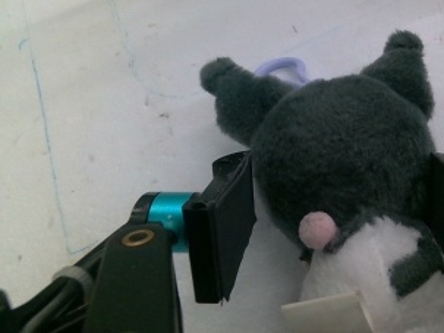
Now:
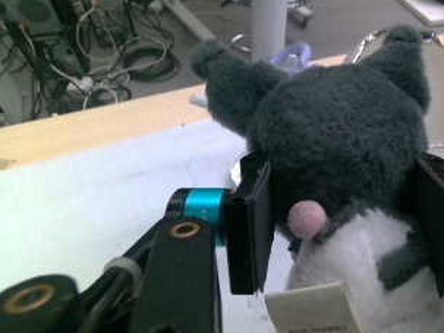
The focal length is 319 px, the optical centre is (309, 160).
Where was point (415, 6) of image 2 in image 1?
out of view
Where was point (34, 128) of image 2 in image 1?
out of view
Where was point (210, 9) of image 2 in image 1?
out of view
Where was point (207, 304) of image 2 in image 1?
on the gripper
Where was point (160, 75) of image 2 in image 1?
out of view
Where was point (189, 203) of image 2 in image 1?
on the gripper
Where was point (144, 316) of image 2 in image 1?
on the gripper
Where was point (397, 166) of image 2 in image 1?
on the gripper
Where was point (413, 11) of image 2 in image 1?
out of view
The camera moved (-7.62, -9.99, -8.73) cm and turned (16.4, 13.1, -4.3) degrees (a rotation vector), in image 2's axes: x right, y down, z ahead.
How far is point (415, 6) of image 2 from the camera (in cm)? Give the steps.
Same point in image 1: out of view, so can't triangulate
Estimated depth ≈ 194.7 cm
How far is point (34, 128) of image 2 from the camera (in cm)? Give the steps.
Same point in image 1: out of view, so can't triangulate
Estimated depth ≈ 32.5 cm
